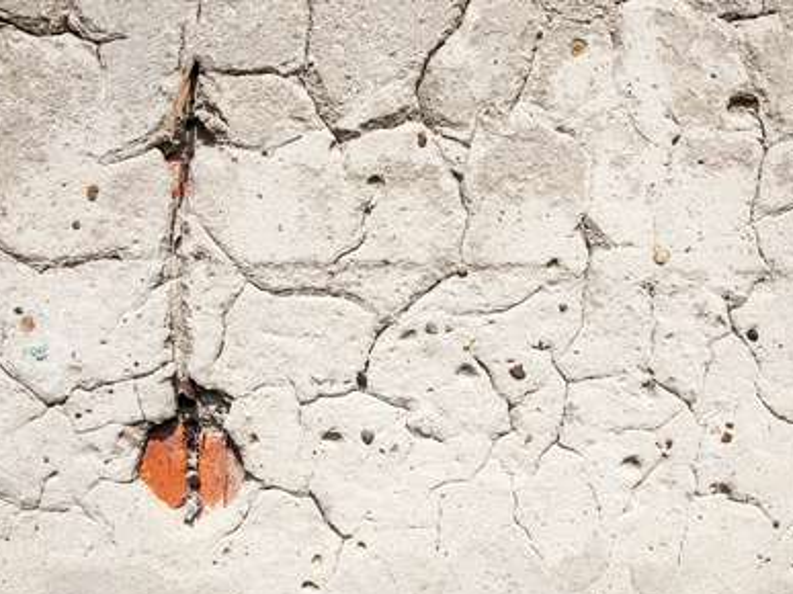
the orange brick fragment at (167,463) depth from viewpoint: 632 millimeters.
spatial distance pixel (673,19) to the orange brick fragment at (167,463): 486 millimeters.
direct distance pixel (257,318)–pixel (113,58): 205 millimeters.
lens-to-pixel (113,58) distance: 596 millimeters.
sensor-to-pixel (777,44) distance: 618 millimeters.
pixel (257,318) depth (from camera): 614 millimeters.
